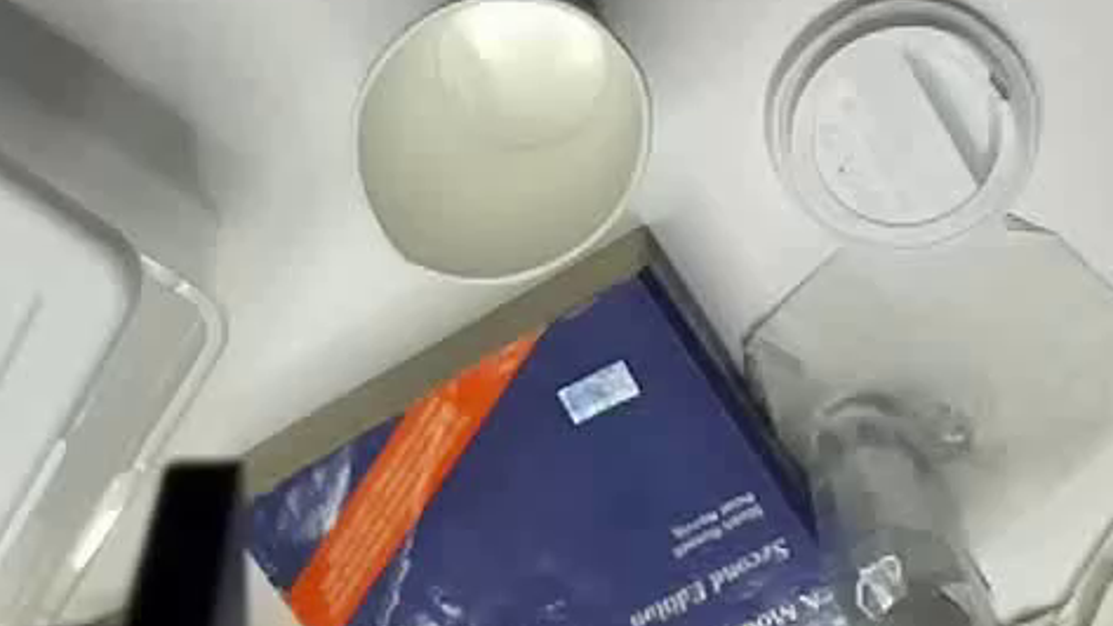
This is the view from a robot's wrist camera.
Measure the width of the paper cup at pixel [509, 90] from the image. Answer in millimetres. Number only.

88

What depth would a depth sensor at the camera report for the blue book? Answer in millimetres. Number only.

602

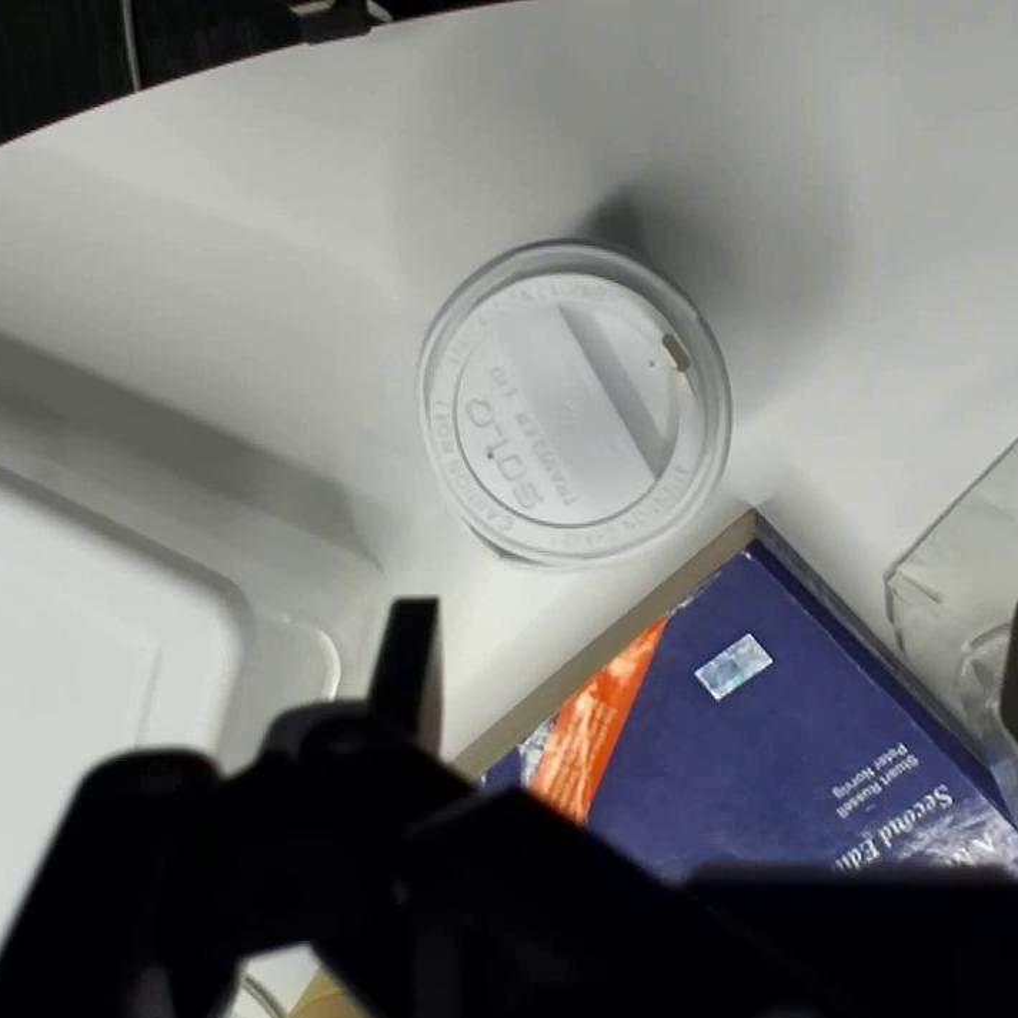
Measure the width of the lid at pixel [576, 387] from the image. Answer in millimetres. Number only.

84

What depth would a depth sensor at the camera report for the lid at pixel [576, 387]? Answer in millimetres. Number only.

278

